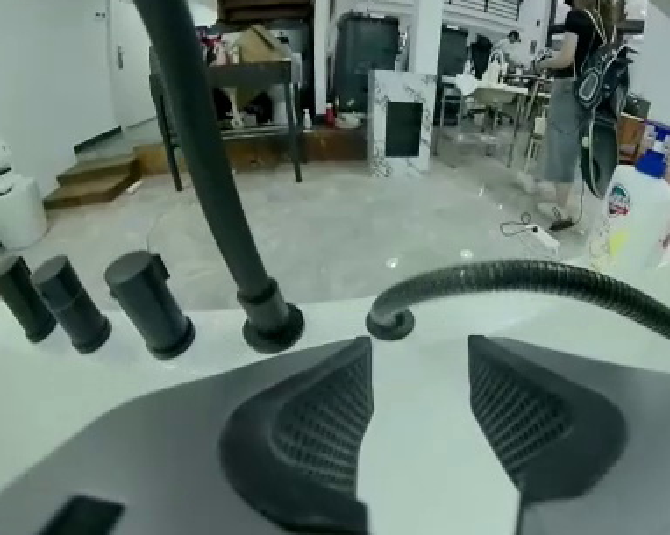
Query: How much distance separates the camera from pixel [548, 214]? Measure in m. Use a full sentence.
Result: Looking through the camera, pixel [548, 214] is about 1.326 m away.
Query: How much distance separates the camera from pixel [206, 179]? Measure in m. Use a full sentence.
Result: Looking through the camera, pixel [206, 179] is about 0.143 m away.
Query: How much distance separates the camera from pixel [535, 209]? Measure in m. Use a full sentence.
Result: Looking through the camera, pixel [535, 209] is about 1.398 m away.
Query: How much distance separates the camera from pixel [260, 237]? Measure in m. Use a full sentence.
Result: Looking through the camera, pixel [260, 237] is about 1.411 m away.
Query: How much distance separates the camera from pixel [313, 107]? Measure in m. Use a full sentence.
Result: Looking through the camera, pixel [313, 107] is about 2.228 m away.
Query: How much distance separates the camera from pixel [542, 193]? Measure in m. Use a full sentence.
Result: Looking through the camera, pixel [542, 193] is about 1.571 m away.
